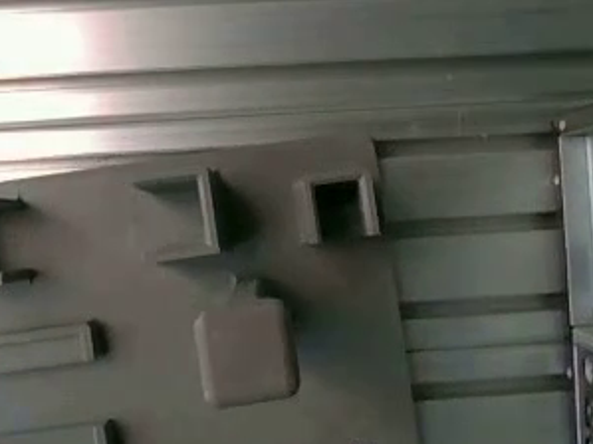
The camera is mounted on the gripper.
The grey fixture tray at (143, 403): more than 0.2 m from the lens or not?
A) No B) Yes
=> B
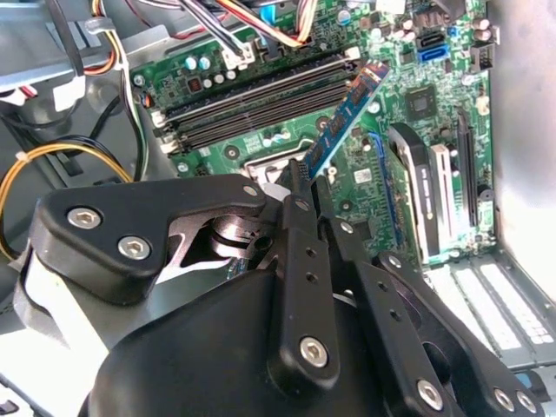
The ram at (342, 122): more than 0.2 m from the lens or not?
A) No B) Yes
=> A
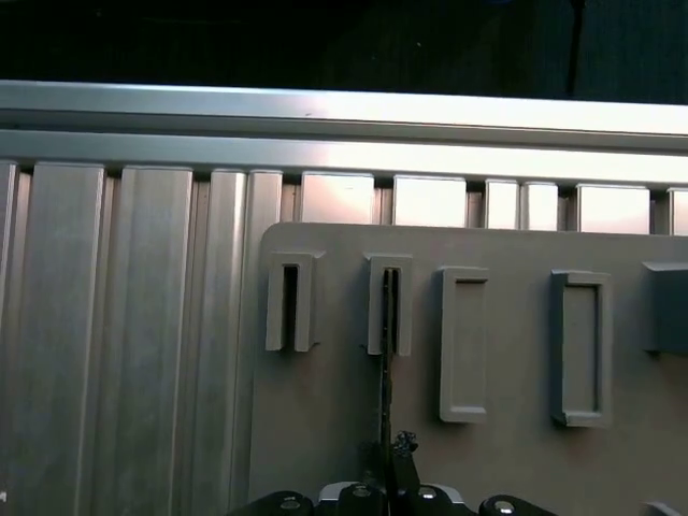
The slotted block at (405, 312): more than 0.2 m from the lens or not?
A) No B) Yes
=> A
